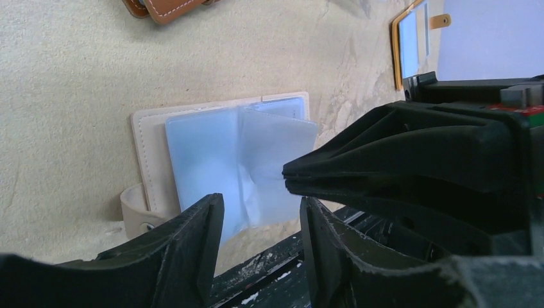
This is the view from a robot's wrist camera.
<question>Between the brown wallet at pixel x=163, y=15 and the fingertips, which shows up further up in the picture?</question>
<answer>the brown wallet at pixel x=163, y=15</answer>
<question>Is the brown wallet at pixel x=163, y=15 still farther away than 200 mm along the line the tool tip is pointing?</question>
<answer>no</answer>
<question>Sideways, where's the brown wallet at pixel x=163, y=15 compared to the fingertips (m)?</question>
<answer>0.050 m left</answer>
